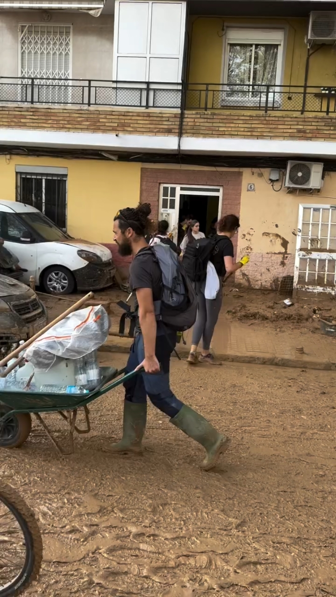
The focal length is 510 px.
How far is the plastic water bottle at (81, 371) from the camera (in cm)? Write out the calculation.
Endpoints: (79, 358), (83, 388)
Actual span ≈ 21.3 cm
Span in the image = √((83 − 79)² + (388 − 358)²) = 30 px
Depth = focal length × actual span ÷ span in the image = 510 × 21.3 ÷ 30 = 362.1 cm
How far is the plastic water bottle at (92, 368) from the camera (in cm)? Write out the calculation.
Endpoints: (91, 352), (94, 389)
Actual span ≈ 25.4 cm
Span in the image = √((94 − 91)² + (389 − 352)²) = 37 px
Depth = focal length × actual span ÷ span in the image = 510 × 25.4 ÷ 37 = 350.1 cm
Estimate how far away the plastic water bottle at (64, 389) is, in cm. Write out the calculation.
Endpoints: (39, 388), (88, 390)
Actual span ≈ 32.6 cm
Span in the image = √((88 − 39)² + (390 − 388)²) = 49 px
Depth = focal length × actual span ÷ span in the image = 510 × 32.6 ÷ 49 = 339.3 cm
